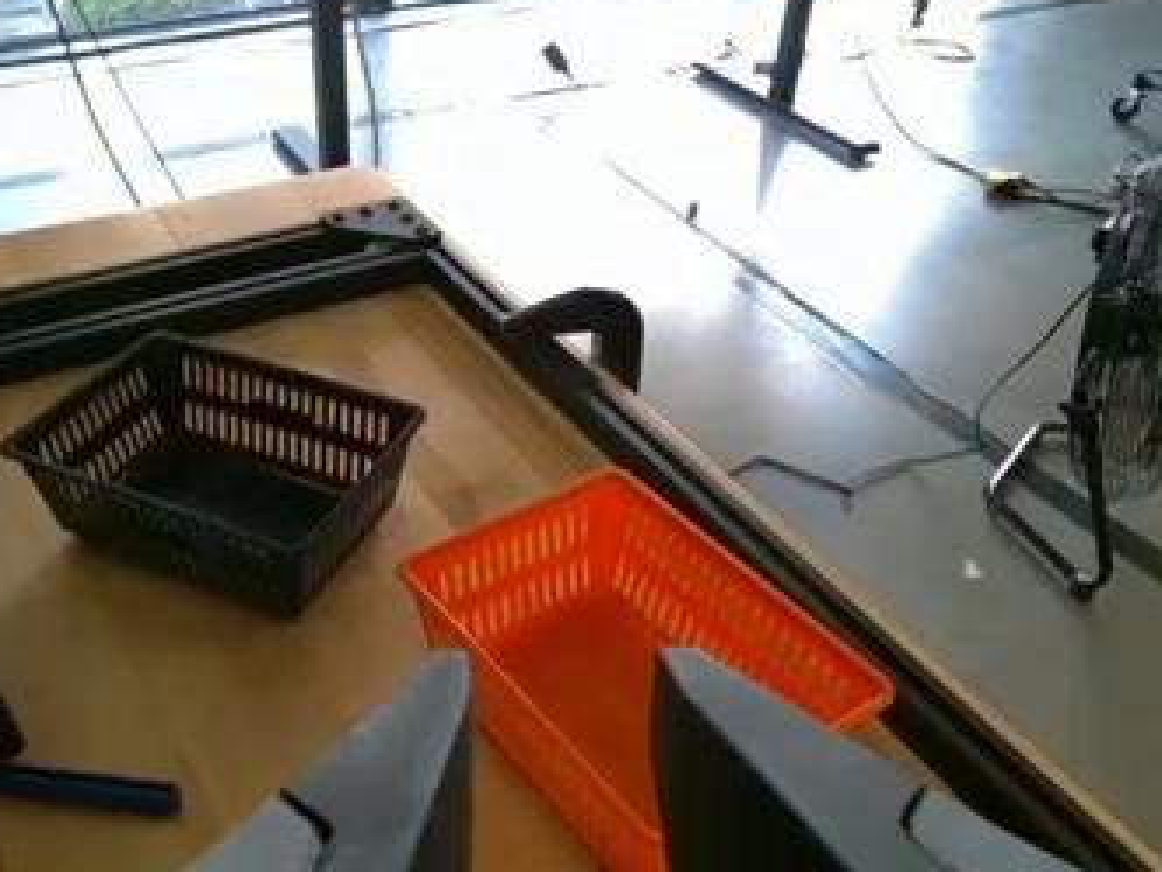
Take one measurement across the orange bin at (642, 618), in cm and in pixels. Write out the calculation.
Physical size ≈ 11.7 cm
Opposite edges: (505, 756), (736, 557)
Size in the image = sqrt((736 - 505)^2 + (756 - 557)^2) = 305 px
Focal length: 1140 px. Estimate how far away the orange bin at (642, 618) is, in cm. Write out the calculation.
Depth = focal length * physical size / size in the image = 1140 * 11.7 / 305 = 43.7 cm
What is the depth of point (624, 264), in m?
2.632
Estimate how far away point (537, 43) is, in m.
3.672
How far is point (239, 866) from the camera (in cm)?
6.4
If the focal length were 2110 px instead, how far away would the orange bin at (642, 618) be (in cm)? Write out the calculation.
Depth = focal length * physical size / size in the image = 2110 * 11.7 / 305 = 80.9 cm
